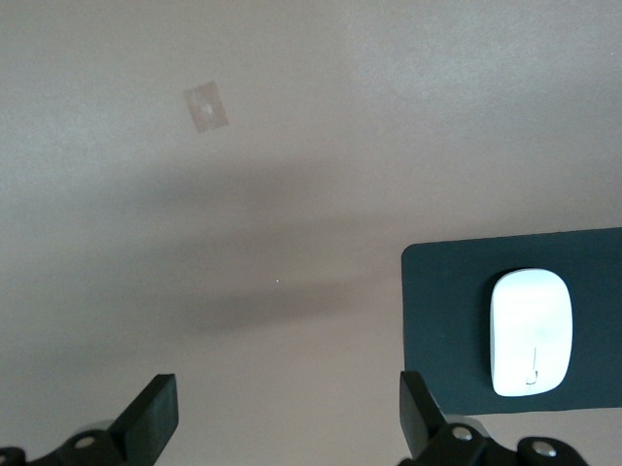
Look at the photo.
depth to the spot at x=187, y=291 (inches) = 11.8
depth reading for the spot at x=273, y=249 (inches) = 11.4
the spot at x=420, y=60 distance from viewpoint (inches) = 9.8
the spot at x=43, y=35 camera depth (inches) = 9.8
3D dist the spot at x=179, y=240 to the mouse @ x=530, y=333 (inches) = 10.8
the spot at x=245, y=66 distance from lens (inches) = 9.9
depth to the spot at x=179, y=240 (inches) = 11.4
